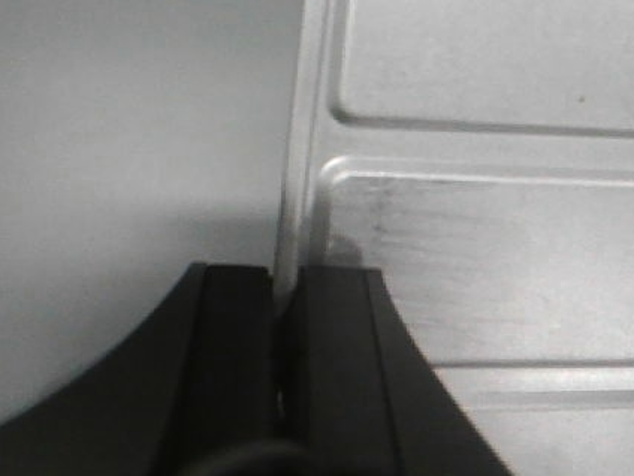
I'd like the distance from the camera to the spot at (402, 460).
7 cm
the camera and the spot at (546, 81) more than 30 cm apart?
Nope
In three-dimensional space, how far apart are the spot at (506, 382) and the spot at (473, 51)?
7 cm
Estimate the distance that separates the spot at (356, 68) and the spot at (441, 265).
4 cm
Tell me the distance from the viewpoint to the spot at (473, 51).
13 cm
